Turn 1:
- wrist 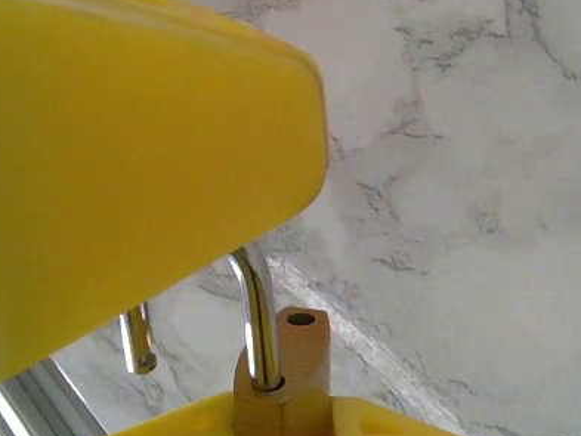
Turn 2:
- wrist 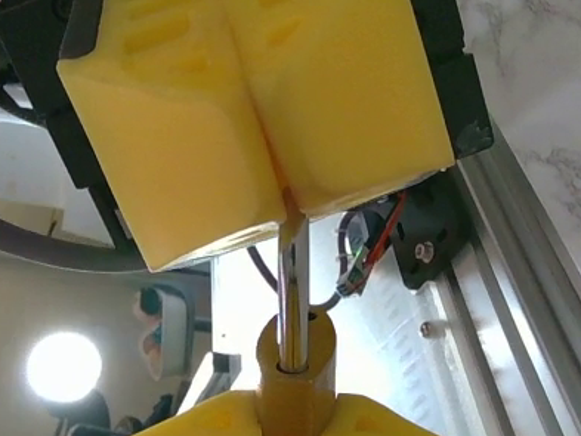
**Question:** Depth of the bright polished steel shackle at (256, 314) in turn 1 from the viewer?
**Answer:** The camera is 75 mm from the bright polished steel shackle at (256, 314) in turn 1.

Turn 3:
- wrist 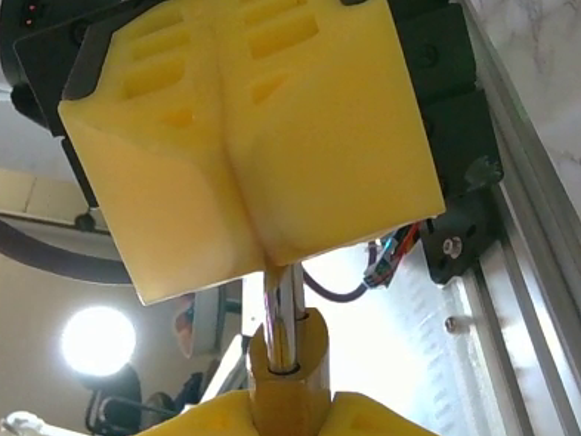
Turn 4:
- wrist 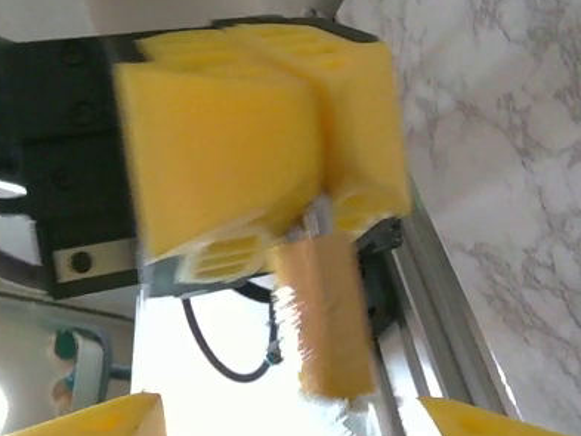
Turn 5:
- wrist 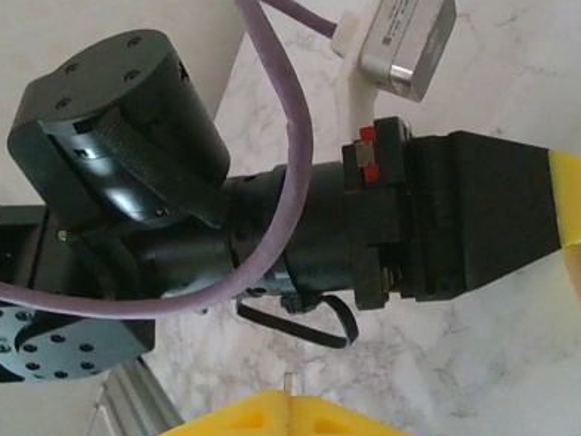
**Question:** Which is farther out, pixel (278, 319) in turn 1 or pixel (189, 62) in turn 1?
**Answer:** pixel (278, 319) in turn 1

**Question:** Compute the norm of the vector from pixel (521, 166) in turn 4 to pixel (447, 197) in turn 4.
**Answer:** Roughly 56 mm in a straight line.

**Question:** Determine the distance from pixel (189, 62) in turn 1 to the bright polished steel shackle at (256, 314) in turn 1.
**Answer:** About 36 mm.

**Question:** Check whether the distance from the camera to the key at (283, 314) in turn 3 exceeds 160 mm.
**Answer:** No.

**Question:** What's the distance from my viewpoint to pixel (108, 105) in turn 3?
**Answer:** Maybe 80 mm.

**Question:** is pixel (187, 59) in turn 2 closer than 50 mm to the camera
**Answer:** No.

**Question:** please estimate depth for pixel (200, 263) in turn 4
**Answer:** About 112 mm.

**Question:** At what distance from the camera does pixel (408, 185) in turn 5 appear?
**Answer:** Somewhere near 214 mm.

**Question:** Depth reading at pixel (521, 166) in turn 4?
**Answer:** I'd say 312 mm.

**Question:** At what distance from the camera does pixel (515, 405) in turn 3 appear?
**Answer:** Estimated at 314 mm.

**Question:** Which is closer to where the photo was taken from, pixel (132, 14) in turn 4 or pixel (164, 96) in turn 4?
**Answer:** Pixel (164, 96) in turn 4.

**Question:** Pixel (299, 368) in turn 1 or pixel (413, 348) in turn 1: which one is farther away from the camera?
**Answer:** The more distant is pixel (413, 348) in turn 1.

